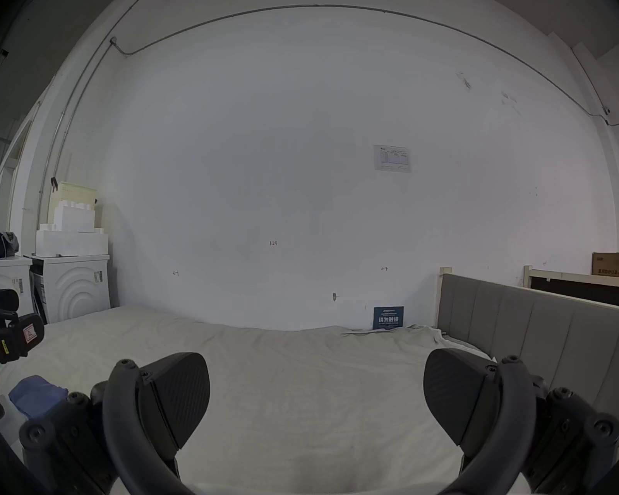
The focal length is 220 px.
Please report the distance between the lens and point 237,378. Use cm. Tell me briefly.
Seen from the camera, point 237,378 lies at a depth of 61.0cm.
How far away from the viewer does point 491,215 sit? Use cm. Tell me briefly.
Point 491,215 has a depth from the camera of 110.5cm.
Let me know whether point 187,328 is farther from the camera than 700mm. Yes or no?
yes
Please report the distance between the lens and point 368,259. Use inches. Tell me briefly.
Point 368,259 has a depth from the camera of 45.8in.
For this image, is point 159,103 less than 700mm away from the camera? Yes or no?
no
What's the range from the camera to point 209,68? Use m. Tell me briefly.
The distance from the camera to point 209,68 is 1.238m.
